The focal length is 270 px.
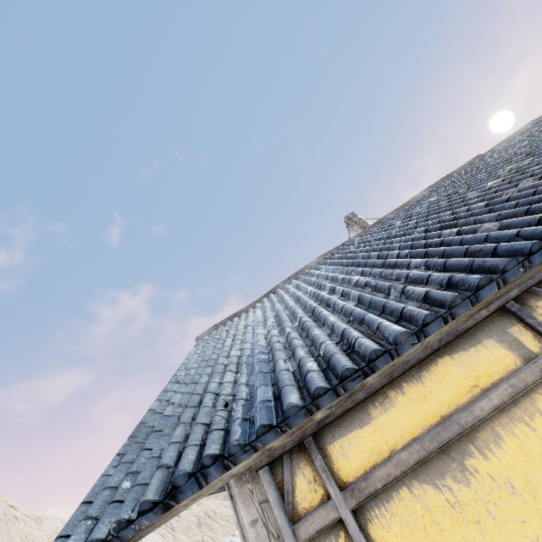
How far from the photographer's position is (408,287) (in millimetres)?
1999

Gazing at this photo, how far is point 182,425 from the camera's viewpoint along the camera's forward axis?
2129 millimetres

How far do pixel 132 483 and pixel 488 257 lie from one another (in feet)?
9.43

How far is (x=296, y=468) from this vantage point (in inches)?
74.6

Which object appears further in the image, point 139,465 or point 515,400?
point 139,465

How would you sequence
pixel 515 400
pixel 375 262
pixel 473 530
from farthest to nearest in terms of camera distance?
pixel 375 262 → pixel 515 400 → pixel 473 530

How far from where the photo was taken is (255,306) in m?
5.98

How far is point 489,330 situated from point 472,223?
1.10 metres

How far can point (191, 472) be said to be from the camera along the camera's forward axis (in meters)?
1.54

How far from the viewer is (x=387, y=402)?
1.94 m

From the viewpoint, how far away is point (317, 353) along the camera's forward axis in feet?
6.68

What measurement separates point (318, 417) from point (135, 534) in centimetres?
127

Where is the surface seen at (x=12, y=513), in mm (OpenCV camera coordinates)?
(-65814, 61721, 68938)

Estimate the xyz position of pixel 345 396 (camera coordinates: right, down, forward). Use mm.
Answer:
(468, 794, 1710)

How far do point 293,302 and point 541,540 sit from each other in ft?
9.71

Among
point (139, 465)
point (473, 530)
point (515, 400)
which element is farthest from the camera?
point (139, 465)

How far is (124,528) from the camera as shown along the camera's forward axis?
4.87 feet

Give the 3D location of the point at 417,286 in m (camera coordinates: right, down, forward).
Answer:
(1.12, 0.12, 2.07)

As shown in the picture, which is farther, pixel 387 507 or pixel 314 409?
pixel 387 507

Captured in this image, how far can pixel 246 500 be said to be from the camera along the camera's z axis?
74.4 inches

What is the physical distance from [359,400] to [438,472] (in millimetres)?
576

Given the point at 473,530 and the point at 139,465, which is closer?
the point at 473,530

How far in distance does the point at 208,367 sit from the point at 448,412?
2.47 m
